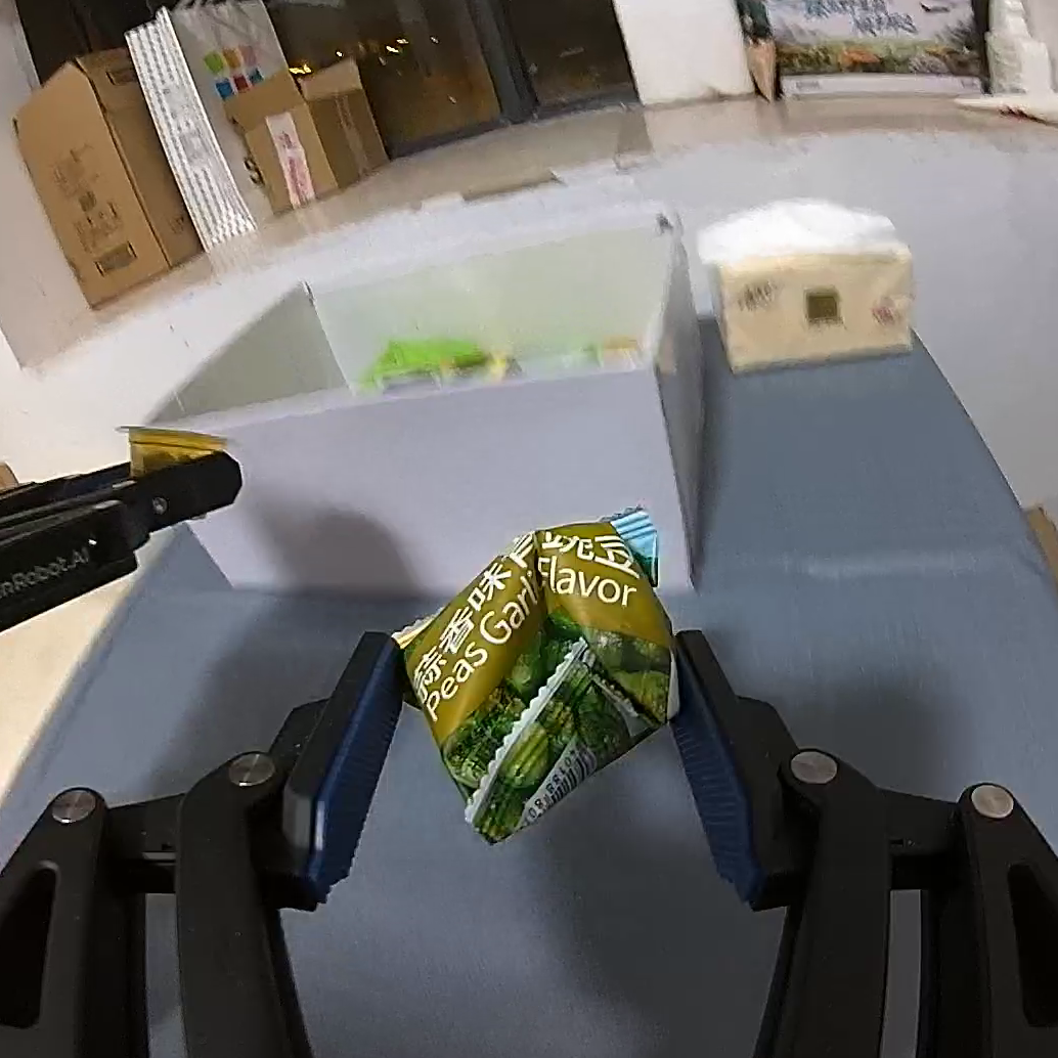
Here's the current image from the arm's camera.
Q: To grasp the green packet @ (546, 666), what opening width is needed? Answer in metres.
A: approximately 0.047 m
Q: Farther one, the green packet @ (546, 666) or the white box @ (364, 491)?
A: the white box
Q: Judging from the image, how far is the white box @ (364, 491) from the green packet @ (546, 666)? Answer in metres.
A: approximately 0.190 m
